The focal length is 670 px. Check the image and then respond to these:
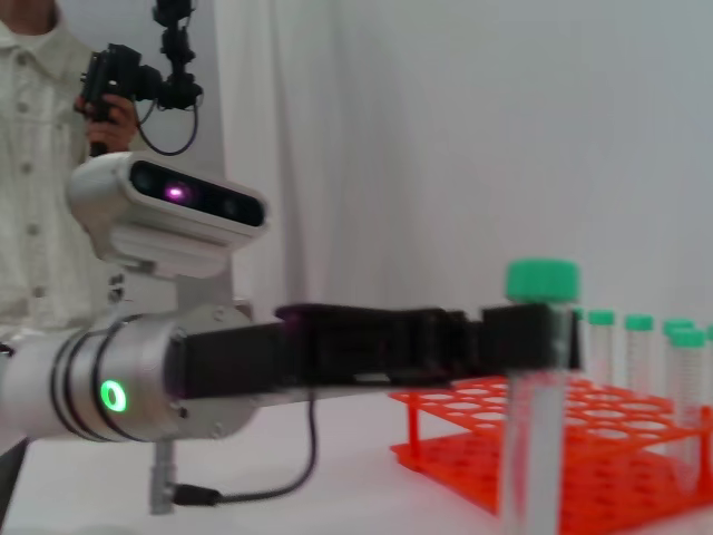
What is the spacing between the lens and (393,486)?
0.52 metres

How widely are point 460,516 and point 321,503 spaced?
10.1cm

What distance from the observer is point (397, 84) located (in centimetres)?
109.8

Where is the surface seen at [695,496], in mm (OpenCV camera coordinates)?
(218, 149, 447)

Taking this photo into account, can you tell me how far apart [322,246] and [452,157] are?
51.3cm

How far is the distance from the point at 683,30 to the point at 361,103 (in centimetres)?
67.4

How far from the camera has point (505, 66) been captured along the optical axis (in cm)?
84.9

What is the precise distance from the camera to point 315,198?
1.43 m

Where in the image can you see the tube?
[540, 414]

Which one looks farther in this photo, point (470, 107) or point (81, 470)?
point (470, 107)

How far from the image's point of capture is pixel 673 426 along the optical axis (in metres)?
0.44

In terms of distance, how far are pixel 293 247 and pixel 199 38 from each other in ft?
2.54

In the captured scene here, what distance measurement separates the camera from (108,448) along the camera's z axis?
67.2cm

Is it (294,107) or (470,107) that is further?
(294,107)

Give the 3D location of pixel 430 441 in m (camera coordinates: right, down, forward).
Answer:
(0.058, 0.152, 0.594)

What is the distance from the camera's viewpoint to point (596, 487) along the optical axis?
1.530 ft

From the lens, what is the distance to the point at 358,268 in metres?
1.26

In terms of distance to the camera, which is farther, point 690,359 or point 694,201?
point 694,201
